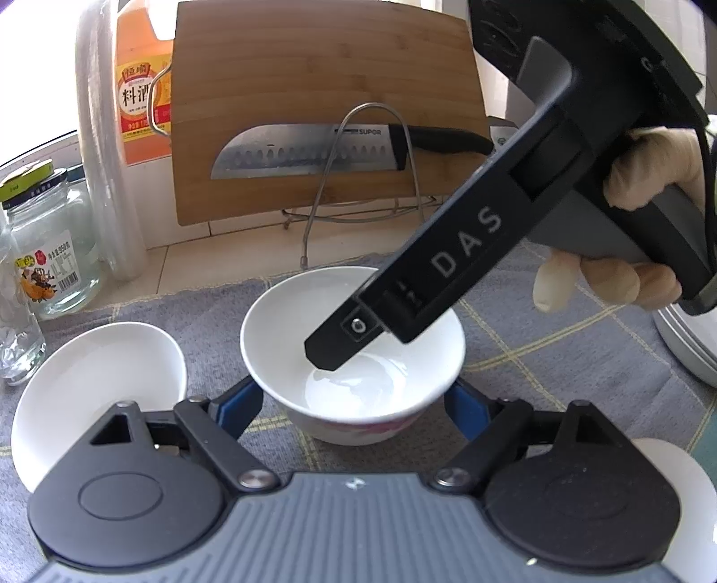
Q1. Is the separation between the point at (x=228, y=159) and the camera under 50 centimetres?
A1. yes

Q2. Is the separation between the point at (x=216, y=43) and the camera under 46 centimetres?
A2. yes

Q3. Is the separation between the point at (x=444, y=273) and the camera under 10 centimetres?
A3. yes

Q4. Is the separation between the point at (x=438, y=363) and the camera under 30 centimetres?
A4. yes

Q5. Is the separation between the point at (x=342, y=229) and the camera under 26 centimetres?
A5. no

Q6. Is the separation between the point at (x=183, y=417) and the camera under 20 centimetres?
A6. yes

